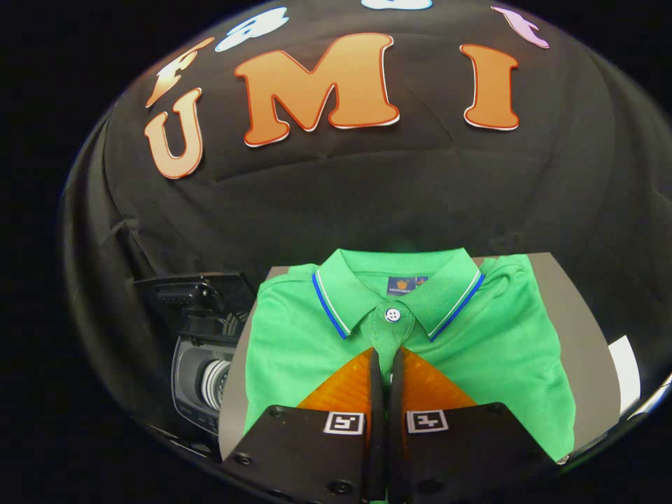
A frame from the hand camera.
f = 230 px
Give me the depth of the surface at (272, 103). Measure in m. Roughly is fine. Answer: ~0.40m
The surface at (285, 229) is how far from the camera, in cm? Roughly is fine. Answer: ~66cm
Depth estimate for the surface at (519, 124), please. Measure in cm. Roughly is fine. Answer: ~32cm
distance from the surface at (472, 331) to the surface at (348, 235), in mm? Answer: ~523mm
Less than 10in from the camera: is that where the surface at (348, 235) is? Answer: no
